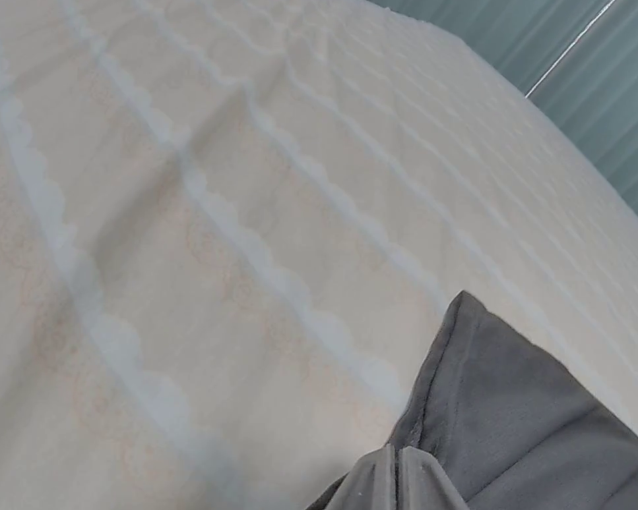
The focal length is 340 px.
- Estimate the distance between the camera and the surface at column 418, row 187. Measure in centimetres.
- 27.6 cm
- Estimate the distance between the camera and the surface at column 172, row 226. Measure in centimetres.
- 16.7 cm
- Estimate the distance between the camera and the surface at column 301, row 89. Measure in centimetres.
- 29.5 cm
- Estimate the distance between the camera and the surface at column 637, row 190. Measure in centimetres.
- 103.9 cm
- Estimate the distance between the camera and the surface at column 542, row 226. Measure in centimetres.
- 35.1 cm
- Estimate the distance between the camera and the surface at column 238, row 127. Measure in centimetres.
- 22.8 cm
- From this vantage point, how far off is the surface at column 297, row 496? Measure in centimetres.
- 11.3 cm
